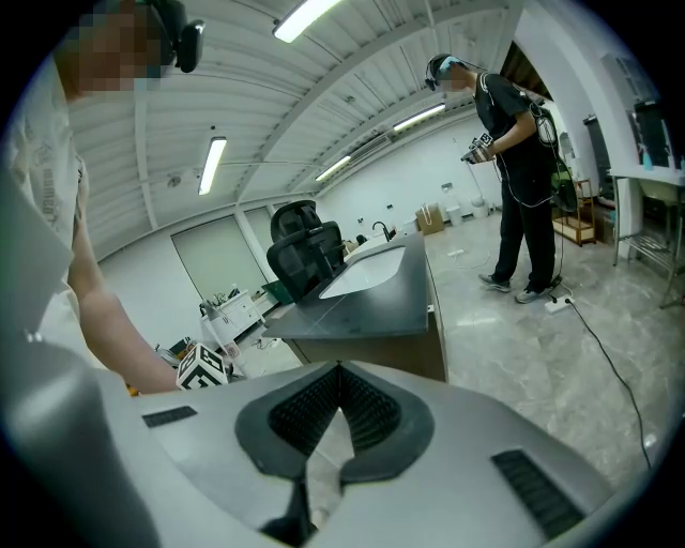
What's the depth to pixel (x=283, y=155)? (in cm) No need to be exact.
I'd estimate 269 cm.
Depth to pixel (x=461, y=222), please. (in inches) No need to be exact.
The camera is 140 in from pixel (x=461, y=222).
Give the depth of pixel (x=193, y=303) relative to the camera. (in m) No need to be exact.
I'd say 2.41 m.
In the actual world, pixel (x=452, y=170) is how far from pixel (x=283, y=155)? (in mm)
Roughly 4103 mm in a straight line.
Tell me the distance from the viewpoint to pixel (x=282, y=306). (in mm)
Roughly 3588 mm.
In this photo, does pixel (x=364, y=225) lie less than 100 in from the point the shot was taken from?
No
